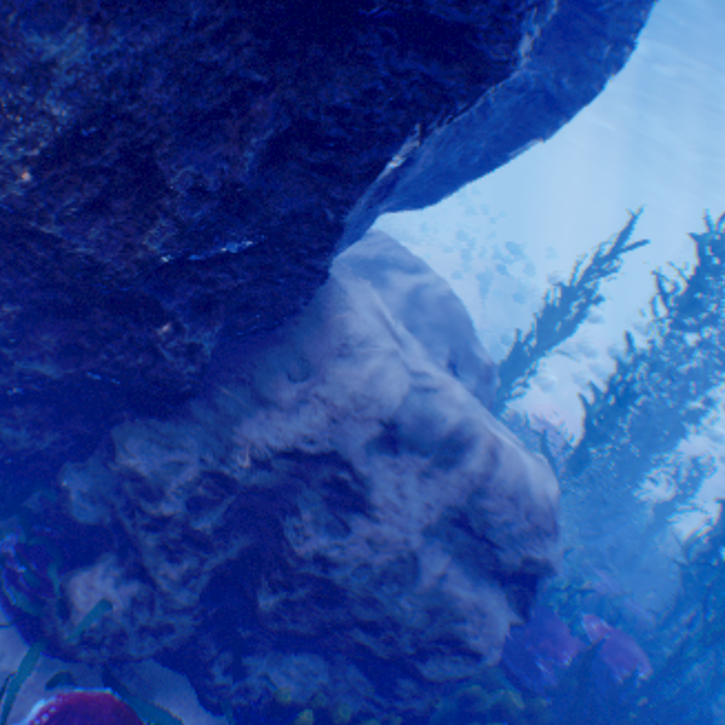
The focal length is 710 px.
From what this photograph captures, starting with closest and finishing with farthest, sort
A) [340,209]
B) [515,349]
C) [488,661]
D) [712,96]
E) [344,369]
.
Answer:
[340,209]
[344,369]
[488,661]
[515,349]
[712,96]

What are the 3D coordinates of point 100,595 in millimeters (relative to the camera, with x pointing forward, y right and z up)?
(5233, -1899, -1629)

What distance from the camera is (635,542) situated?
1412 cm

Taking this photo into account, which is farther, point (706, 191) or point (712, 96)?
point (706, 191)

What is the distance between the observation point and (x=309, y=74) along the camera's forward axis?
3.70 metres

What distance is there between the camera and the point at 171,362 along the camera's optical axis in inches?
190

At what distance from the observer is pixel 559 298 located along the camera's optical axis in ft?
38.6

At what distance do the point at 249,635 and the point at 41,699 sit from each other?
1672 millimetres

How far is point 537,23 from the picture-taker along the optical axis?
392 centimetres

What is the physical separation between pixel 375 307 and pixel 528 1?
2773 mm

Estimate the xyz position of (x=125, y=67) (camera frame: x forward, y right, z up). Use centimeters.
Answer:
(331, -121, 151)

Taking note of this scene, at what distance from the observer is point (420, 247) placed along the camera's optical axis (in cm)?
3253

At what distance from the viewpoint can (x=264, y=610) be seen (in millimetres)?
5515

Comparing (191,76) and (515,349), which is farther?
(515,349)

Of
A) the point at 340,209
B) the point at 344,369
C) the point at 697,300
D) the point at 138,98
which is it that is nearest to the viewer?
the point at 138,98

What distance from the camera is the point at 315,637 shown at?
226 inches

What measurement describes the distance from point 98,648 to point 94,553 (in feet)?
2.35

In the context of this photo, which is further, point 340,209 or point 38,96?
point 340,209

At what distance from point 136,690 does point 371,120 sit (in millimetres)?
4485

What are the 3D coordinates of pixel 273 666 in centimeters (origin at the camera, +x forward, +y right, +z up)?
(613, -76, -234)

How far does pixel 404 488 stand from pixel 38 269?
3031 millimetres

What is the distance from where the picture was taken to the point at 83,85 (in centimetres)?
324

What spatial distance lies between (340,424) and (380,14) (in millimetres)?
2941
